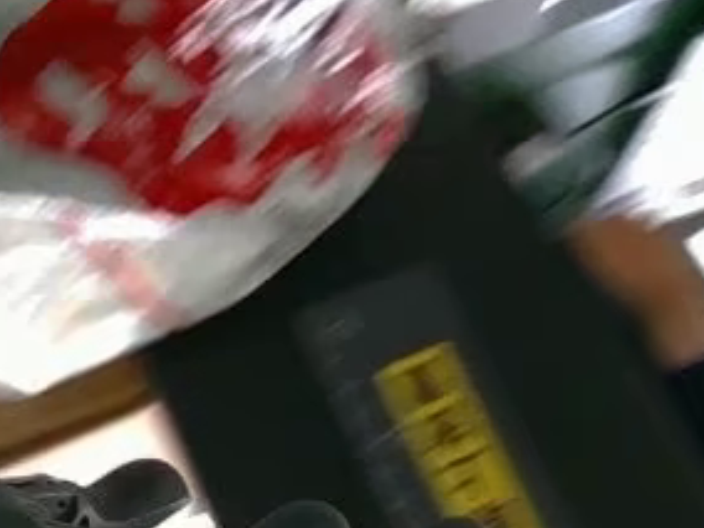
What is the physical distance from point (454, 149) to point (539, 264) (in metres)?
0.048

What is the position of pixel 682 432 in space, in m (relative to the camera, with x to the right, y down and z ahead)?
(0.103, 0.053, 0.351)

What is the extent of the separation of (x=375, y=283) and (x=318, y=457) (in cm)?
5.9

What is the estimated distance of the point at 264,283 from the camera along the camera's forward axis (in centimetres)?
35.6

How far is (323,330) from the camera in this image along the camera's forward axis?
35.2 cm

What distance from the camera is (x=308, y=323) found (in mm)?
352

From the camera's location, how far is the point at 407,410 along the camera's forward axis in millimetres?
344

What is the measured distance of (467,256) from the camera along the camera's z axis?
364 millimetres

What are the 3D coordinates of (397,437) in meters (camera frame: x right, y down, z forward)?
(0.014, 0.053, 0.341)

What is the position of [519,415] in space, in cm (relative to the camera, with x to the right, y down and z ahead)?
(5.2, 4.7, 34.7)

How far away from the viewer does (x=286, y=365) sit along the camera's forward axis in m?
0.348

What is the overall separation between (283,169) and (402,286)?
0.296ft

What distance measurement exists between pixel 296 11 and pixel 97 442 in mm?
215

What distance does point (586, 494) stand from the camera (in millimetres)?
339

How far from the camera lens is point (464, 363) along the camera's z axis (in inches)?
13.84

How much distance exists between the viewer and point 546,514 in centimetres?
33.7
